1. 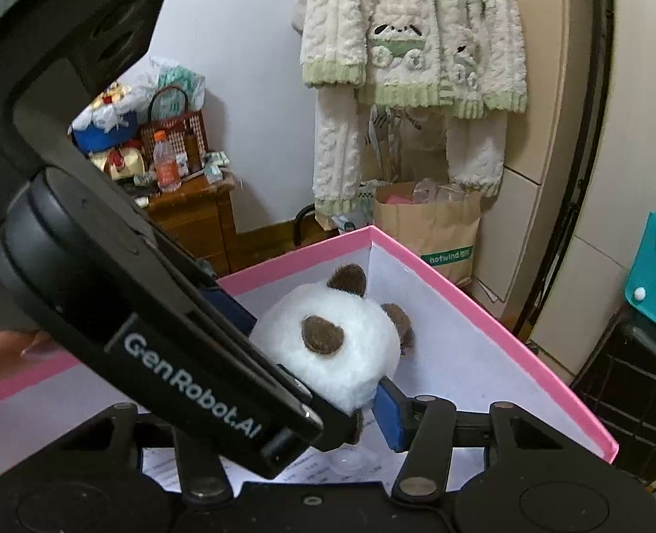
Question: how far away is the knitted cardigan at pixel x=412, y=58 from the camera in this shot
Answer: Roughly 66.6 cm

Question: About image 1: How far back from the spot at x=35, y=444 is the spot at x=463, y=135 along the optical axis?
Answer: Roughly 78.3 cm

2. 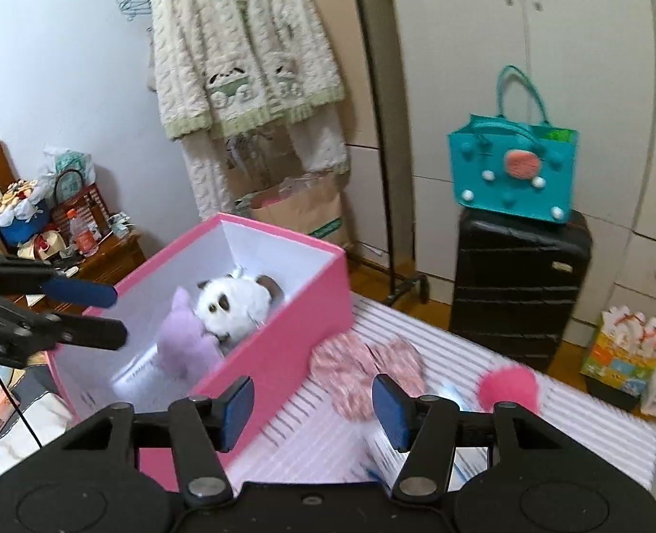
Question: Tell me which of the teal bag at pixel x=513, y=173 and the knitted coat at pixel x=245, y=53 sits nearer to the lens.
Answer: The teal bag

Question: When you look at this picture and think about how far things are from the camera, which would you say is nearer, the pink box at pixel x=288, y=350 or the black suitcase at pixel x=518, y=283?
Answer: The pink box

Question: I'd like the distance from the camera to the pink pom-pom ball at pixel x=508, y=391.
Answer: Roughly 27.9 cm

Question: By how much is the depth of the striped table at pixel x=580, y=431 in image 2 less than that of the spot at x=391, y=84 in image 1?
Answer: 44.0 cm

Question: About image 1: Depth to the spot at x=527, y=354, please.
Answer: Roughly 15.7 cm

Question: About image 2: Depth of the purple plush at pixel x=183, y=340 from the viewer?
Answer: Roughly 36.1 cm

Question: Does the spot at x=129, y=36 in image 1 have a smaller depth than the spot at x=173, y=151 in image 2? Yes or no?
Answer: Yes

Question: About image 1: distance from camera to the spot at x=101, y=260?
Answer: Roughly 5.0 cm

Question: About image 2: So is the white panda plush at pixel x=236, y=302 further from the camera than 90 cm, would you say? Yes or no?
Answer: No

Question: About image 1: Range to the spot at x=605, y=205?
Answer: Roughly 64.6 cm

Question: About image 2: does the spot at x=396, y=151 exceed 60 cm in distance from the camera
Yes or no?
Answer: Yes

